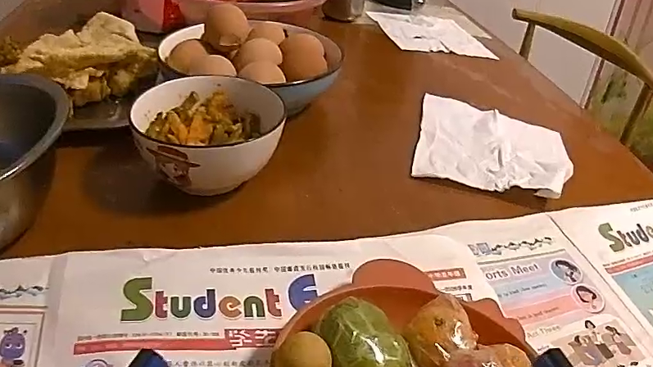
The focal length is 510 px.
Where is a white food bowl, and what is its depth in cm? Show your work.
Pixel: (217, 167)
Edges: (133, 135), (281, 135)
Apparent size = 281 − 133 = 148 px
Physical size ≈ 10.0 cm
Distance = focal length × physical size / apparent size = 510 × 10.0 / 148 = 34.5 cm
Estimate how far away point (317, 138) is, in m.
0.446
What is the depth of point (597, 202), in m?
0.436
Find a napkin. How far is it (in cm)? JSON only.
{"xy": [481, 148], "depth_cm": 46.9}
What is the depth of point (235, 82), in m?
0.389
